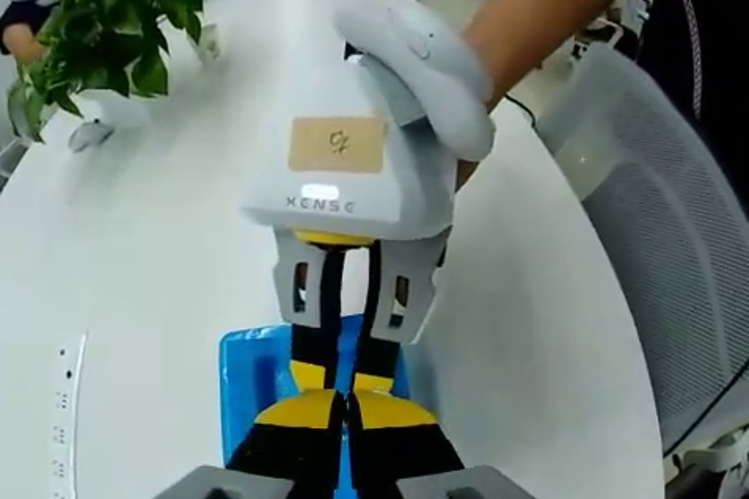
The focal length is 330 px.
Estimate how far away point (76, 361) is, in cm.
26.3
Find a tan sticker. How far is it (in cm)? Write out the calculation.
Location: (327, 145)
Edges: (291, 142), (382, 146)
Size in pixels = √((382 - 291)² + (146 - 142)²) = 91 px
Real size ≈ 2.5 cm
Depth = focal length · real size / size in pixels = 330 · 2.5 / 91 = 9.1 cm
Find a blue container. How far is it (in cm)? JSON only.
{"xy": [258, 380], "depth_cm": 24.0}
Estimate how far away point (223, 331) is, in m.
0.273
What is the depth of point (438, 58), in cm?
7.1
